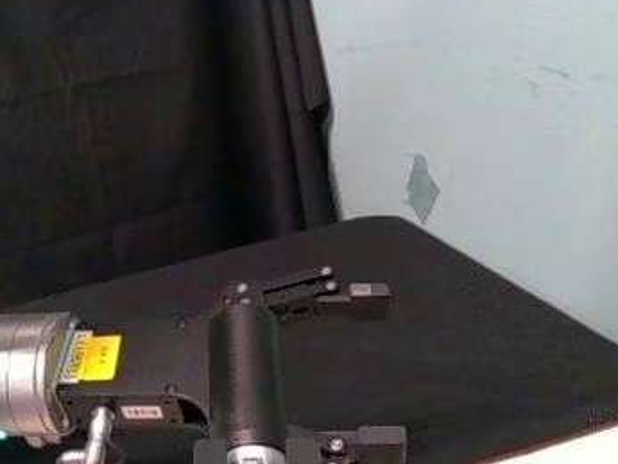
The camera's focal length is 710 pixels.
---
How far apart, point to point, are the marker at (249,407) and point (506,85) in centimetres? 49.3 cm
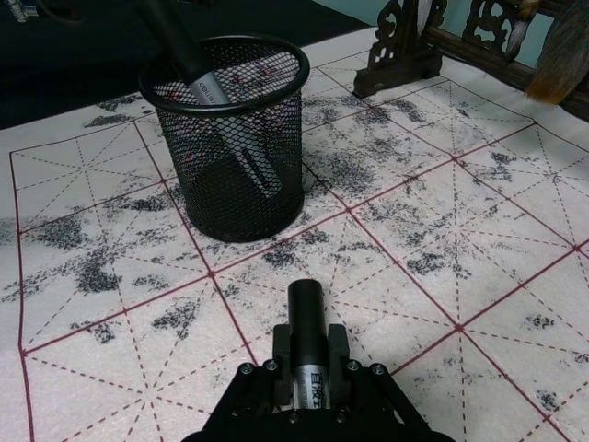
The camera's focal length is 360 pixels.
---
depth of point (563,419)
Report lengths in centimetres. 16.0 cm
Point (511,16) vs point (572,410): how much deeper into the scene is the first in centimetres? 8.6 cm
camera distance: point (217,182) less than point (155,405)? nope
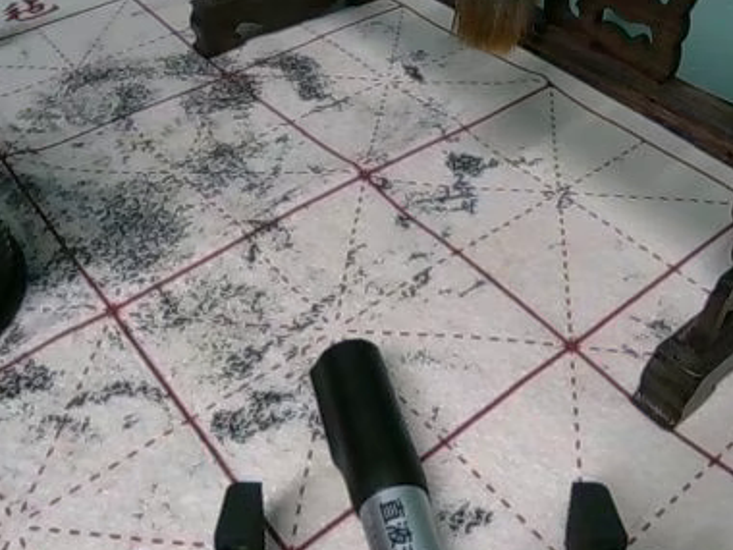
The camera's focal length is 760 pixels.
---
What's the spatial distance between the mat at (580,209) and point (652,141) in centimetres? 5.4 cm
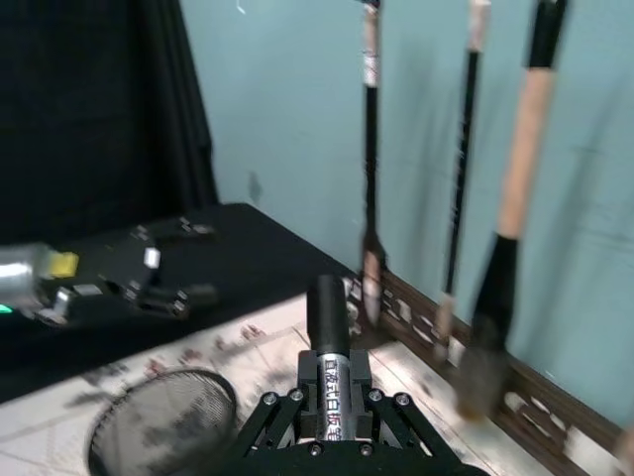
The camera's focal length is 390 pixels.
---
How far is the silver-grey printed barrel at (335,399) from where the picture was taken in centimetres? 14.8 cm
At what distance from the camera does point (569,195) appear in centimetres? 30.6 cm
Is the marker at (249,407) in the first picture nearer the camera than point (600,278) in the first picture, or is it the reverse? the marker at (249,407) in the first picture
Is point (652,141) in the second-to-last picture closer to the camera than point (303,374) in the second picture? nope
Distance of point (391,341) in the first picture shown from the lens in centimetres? 56.2 cm
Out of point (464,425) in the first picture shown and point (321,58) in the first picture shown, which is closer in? point (464,425) in the first picture shown
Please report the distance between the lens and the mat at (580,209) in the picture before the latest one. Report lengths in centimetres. 26.9 cm
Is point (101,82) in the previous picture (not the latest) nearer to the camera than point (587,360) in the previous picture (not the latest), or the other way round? point (587,360) in the previous picture (not the latest)
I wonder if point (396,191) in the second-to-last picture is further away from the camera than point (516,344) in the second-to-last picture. yep
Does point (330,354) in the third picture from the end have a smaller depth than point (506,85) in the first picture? yep
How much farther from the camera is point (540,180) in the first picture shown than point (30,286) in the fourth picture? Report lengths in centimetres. 24.4 cm
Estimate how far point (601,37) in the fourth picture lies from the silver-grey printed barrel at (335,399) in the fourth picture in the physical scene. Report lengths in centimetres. 29.7 cm
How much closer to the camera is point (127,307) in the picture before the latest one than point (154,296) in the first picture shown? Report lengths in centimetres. 46.2 cm
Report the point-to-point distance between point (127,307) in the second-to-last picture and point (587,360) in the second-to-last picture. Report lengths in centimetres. 14.3 cm
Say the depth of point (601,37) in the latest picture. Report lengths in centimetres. 26.4 cm
